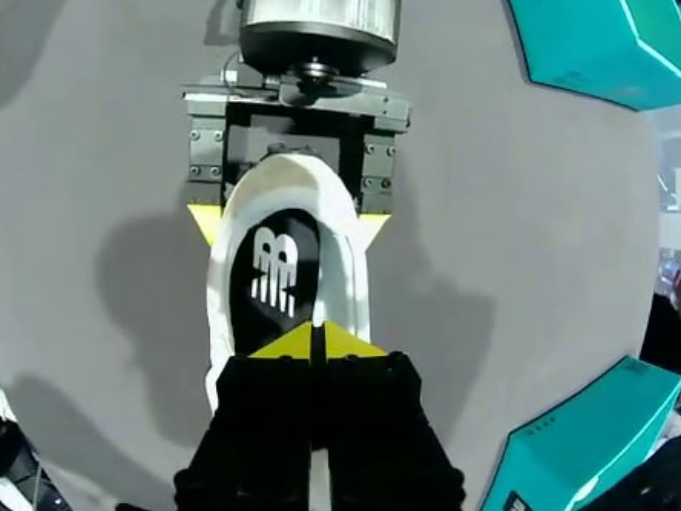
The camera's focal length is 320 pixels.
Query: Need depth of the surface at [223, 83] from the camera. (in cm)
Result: The surface at [223, 83] sits 15.2 cm from the camera.
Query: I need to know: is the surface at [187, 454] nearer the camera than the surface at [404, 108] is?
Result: Nope
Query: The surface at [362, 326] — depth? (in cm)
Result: The surface at [362, 326] sits 16.1 cm from the camera.
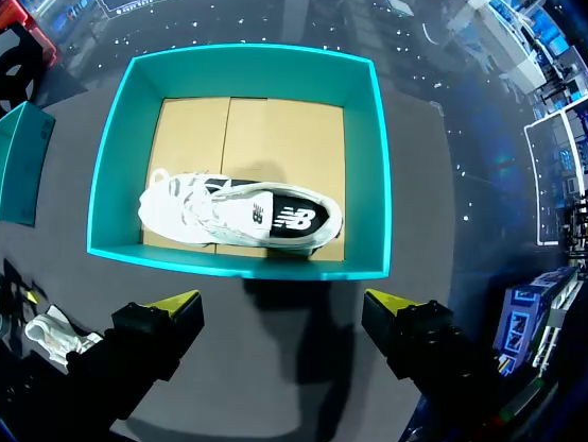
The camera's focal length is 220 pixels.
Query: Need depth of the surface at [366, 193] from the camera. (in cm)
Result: The surface at [366, 193] sits 29.4 cm from the camera.
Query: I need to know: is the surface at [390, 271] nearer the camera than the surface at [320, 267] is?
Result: Nope
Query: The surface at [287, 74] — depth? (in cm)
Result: The surface at [287, 74] sits 30.1 cm from the camera.
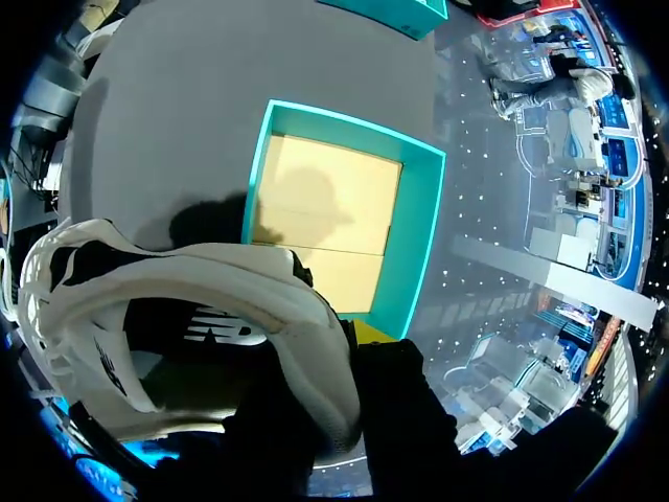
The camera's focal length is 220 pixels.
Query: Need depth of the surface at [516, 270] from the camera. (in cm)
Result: The surface at [516, 270] sits 74.4 cm from the camera.
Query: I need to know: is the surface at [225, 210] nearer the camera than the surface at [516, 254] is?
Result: Yep
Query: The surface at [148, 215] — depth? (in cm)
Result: The surface at [148, 215] sits 31.9 cm from the camera.
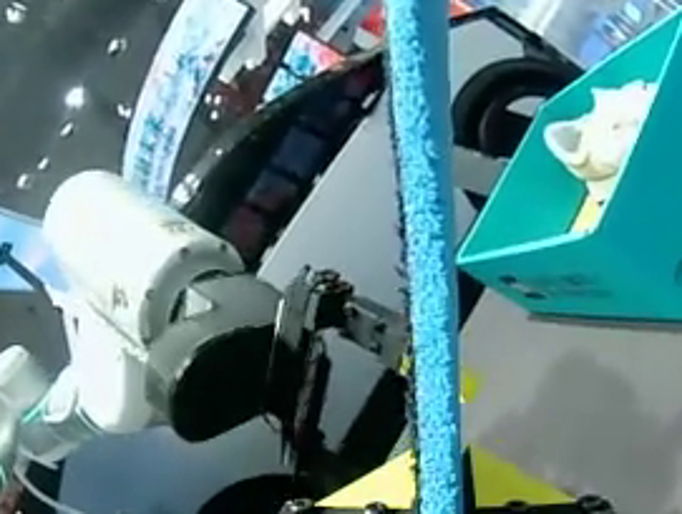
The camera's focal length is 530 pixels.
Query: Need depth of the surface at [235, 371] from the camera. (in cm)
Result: The surface at [235, 371] sits 28.4 cm from the camera.
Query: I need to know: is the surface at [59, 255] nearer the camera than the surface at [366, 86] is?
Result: Yep
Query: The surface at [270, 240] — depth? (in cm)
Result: The surface at [270, 240] sits 284.0 cm from the camera.
